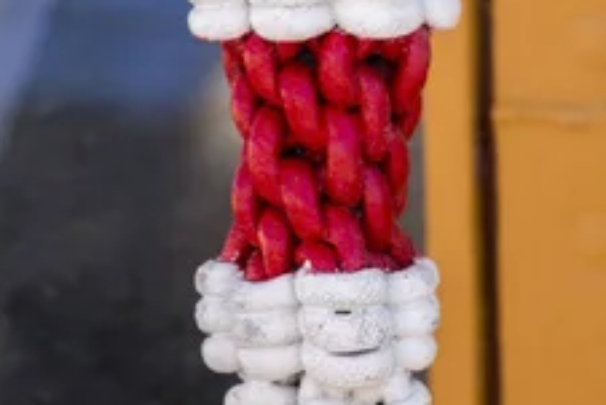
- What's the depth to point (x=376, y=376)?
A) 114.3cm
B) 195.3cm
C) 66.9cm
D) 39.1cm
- C
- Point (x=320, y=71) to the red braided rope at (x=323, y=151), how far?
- 1.7cm
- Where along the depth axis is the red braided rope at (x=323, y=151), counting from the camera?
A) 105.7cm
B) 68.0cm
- B
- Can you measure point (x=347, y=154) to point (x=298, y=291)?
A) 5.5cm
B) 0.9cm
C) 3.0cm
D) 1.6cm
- C
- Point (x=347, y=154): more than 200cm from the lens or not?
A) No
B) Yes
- A
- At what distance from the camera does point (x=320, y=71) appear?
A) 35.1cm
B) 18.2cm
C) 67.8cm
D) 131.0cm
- C
